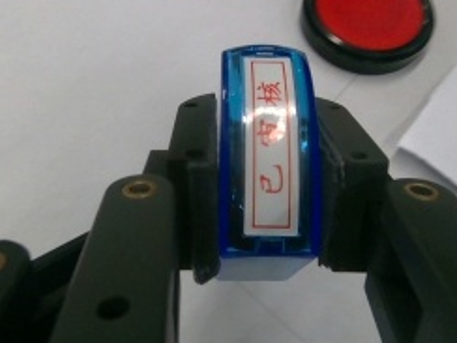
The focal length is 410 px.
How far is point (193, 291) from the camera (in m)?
0.163
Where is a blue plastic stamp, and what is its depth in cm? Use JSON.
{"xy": [270, 158], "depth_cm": 9.7}
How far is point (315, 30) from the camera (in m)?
0.202
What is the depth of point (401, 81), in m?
0.204
